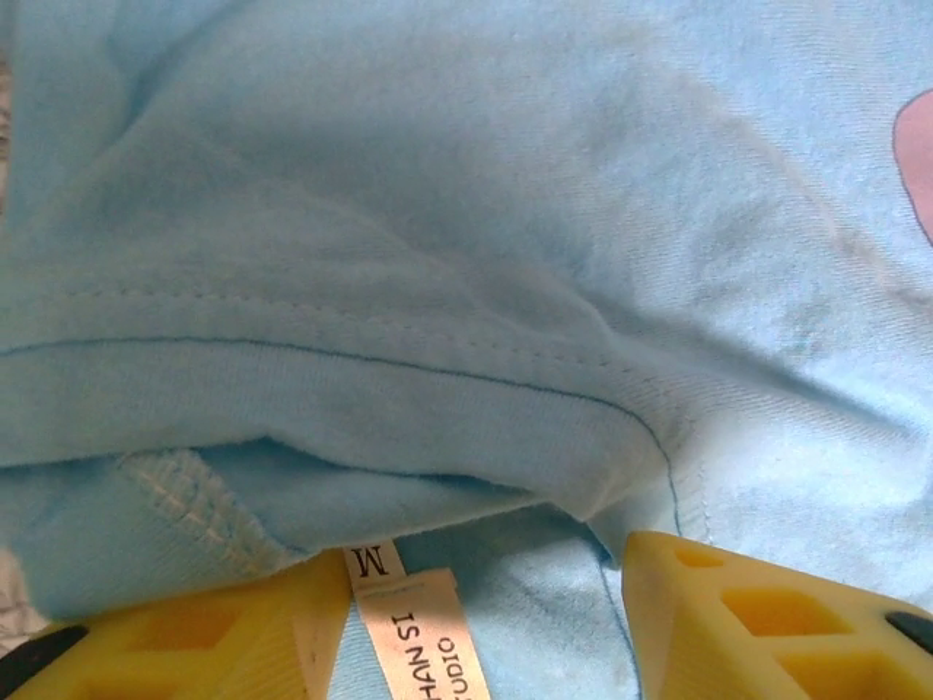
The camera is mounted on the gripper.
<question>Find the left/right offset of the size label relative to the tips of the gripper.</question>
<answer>I'd say 0.012 m to the left.</answer>
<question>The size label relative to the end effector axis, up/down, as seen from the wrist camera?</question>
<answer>About 0.019 m down.</answer>
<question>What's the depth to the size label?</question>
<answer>Estimated at 0.103 m.</answer>
